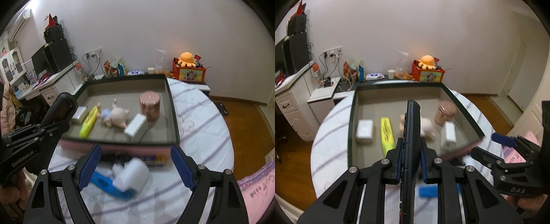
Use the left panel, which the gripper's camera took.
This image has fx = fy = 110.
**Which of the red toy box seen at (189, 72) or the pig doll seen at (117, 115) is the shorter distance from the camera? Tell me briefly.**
Looks like the pig doll.

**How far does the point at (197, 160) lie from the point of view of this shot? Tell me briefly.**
Its depth is about 6.6 inches.

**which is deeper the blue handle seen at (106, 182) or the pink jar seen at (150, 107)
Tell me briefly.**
The pink jar, by depth.

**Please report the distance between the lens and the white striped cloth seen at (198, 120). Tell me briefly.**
The camera is 9.0 inches from the white striped cloth seen at (198, 120).

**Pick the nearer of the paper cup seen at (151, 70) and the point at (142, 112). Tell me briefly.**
The nearer one is the point at (142, 112).

